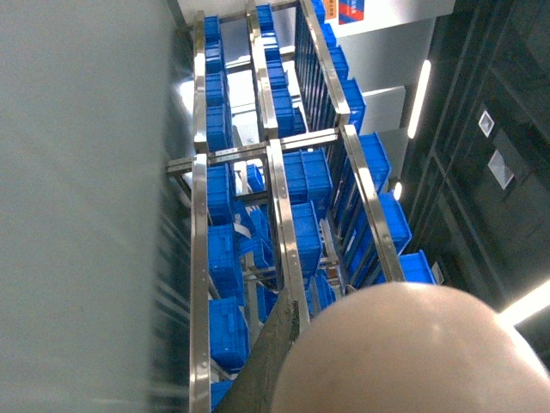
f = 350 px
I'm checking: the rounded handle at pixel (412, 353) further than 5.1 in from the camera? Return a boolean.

False

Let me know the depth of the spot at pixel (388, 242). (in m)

2.02 m

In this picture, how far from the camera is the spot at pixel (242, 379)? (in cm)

9 cm

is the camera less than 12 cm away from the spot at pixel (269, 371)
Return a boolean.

True

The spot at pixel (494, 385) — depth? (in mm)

68 mm

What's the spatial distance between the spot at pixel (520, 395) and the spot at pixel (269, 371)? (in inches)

2 in

